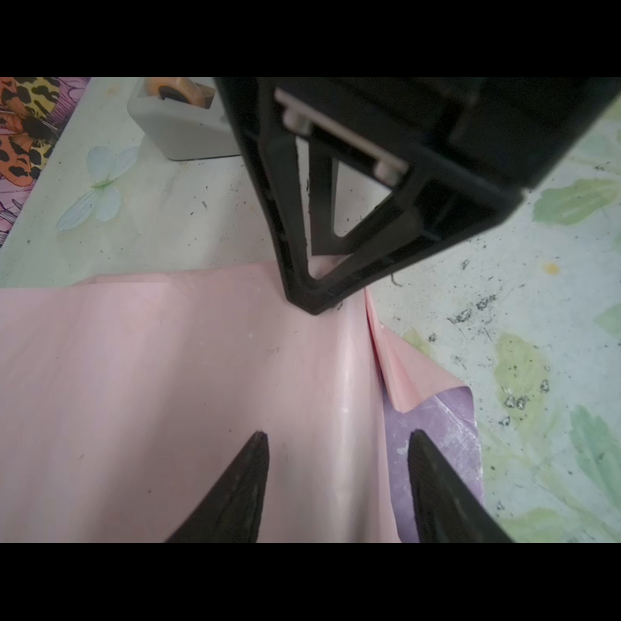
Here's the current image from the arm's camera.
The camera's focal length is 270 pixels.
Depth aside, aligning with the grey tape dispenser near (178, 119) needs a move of 13.6 centimeters left and 11.1 centimeters up.
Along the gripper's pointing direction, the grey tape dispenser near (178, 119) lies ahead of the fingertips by 21.1 centimeters.
